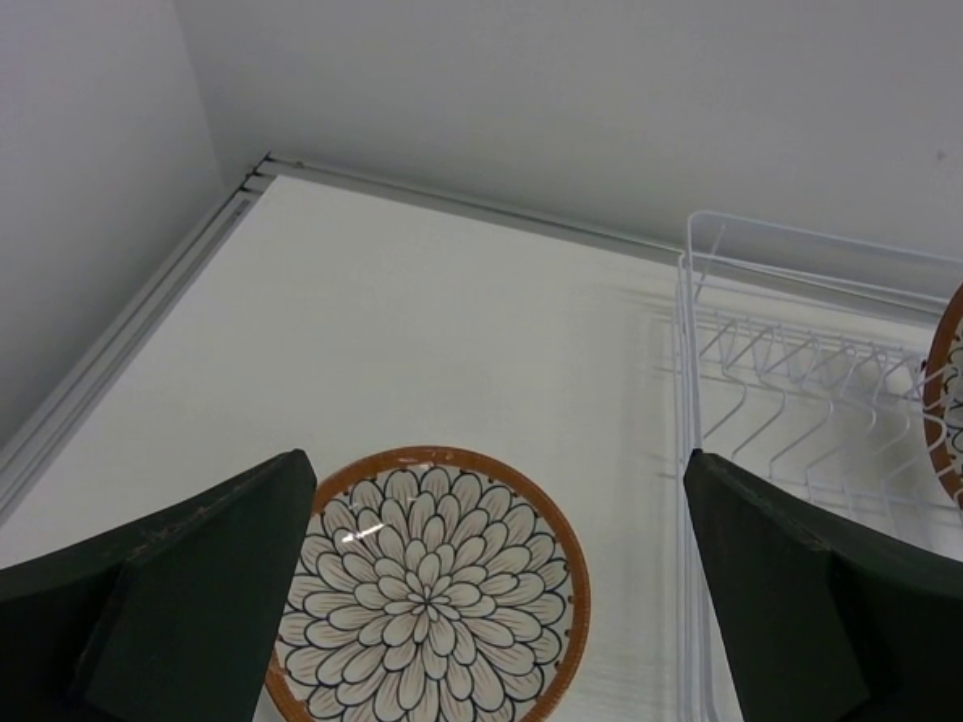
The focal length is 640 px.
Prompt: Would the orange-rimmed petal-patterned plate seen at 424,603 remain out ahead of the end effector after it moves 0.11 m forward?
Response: no

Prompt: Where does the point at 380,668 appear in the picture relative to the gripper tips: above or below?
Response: In the picture, the point at 380,668 is below the gripper tips.

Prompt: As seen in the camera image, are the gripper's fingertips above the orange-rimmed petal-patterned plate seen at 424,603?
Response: Yes.

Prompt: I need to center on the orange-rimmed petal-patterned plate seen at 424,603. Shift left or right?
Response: It's left for the orange-rimmed petal-patterned plate seen at 424,603.

